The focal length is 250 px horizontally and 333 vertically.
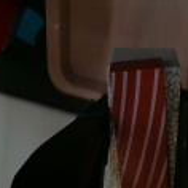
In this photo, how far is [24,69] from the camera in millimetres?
247

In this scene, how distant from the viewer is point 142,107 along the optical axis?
105 mm

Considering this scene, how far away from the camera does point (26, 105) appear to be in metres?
0.26

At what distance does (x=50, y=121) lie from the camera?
251 millimetres

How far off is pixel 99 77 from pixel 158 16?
2.57 inches

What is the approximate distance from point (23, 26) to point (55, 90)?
0.05 m

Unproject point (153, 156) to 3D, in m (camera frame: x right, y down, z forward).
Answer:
(0.027, 0.021, 0.110)

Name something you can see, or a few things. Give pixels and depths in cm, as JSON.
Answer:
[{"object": "salmon sushi", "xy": [144, 132], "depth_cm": 10.8}]

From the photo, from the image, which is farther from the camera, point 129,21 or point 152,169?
point 129,21

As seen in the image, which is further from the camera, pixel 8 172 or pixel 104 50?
pixel 8 172

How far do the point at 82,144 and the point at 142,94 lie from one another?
3.0 centimetres

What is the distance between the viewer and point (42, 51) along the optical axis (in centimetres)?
23.7

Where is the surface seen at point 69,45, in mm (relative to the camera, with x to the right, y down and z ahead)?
(-21, -32, 225)

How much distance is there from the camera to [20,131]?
0.26m

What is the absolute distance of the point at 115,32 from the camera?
0.21 meters

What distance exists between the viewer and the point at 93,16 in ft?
0.70

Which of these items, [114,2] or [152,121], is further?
[114,2]

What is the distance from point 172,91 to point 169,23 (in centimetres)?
9.9
